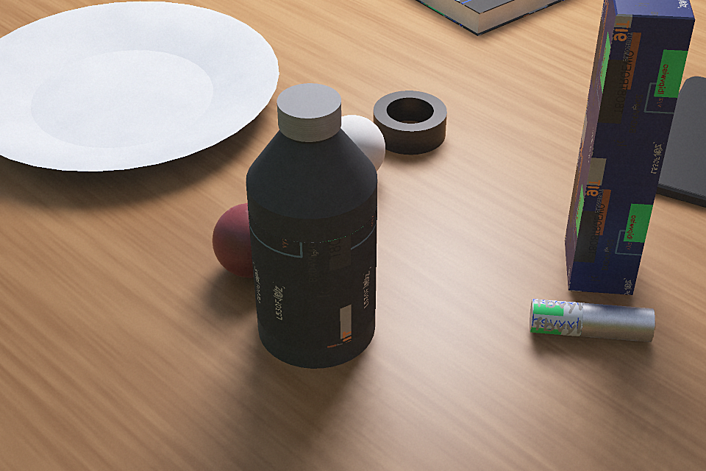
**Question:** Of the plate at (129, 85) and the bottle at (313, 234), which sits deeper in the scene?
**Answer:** plate

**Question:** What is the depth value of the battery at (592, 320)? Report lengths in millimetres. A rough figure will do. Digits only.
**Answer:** 570

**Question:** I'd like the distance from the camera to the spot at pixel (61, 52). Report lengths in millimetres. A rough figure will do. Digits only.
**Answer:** 801

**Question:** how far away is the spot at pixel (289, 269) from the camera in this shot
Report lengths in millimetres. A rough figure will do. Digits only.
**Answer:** 522

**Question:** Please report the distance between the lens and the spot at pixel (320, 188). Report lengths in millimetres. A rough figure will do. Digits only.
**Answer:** 498

